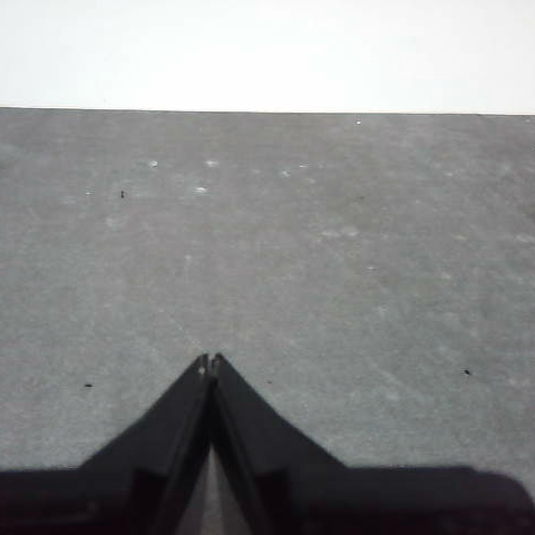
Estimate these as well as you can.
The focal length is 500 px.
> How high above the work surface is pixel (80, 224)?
Its height is 0.0 cm.
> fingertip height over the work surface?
I'd estimate 11.6 cm.
